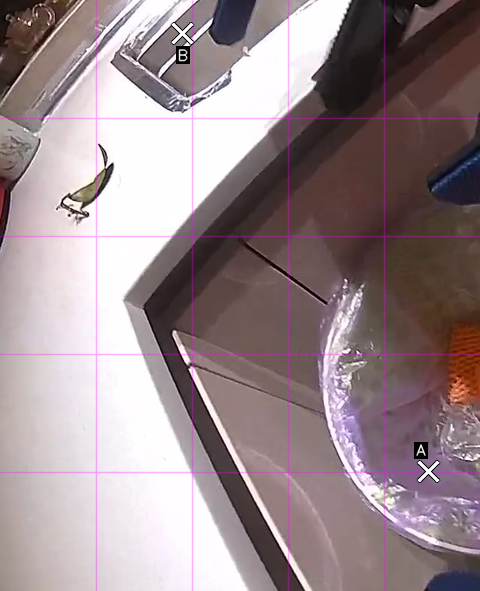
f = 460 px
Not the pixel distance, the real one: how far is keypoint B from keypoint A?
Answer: 668 mm
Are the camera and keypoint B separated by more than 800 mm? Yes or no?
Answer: No
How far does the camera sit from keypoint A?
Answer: 321 mm
